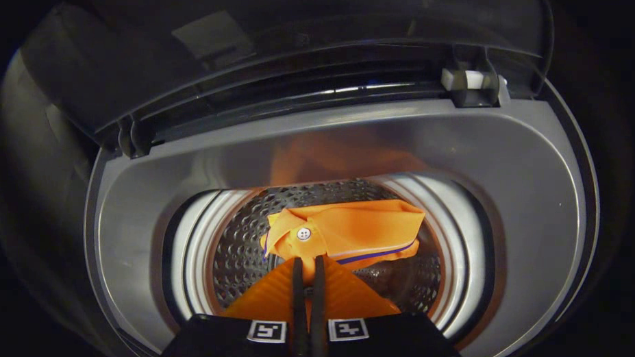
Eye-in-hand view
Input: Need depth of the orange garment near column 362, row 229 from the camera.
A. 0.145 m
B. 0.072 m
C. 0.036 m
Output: A. 0.145 m
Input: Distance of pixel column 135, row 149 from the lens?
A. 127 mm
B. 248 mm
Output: A. 127 mm
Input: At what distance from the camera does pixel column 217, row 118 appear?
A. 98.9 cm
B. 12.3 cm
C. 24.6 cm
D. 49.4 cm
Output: B. 12.3 cm
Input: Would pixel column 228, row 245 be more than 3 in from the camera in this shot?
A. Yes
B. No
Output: A. Yes
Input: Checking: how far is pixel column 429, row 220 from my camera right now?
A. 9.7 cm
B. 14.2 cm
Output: B. 14.2 cm
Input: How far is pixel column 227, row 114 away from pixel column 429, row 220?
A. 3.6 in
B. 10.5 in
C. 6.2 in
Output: C. 6.2 in
